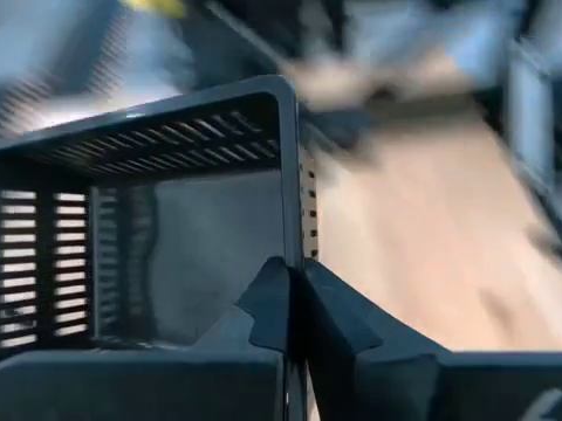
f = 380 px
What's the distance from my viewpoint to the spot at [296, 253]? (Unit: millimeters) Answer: 100 mm.
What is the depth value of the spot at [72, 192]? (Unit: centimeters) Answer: 18.8 cm.
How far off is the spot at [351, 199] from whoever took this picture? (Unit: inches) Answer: 18.8 in.
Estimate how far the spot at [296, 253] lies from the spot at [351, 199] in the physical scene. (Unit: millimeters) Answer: 388 mm.
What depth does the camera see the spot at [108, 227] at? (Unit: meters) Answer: 0.191 m.
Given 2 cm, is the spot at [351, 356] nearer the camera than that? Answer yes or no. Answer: No.
